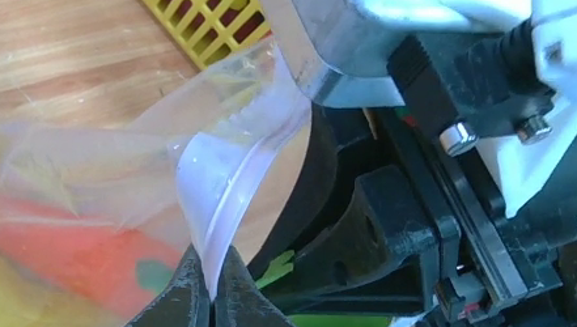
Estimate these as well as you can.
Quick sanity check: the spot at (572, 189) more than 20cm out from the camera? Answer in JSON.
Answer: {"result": false}
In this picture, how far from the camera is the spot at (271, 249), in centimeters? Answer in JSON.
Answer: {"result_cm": 20.2}
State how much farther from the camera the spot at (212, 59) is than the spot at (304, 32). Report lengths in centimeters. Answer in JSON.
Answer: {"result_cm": 32.2}
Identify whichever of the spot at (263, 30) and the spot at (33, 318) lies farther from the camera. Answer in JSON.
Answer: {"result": "spot at (263, 30)"}
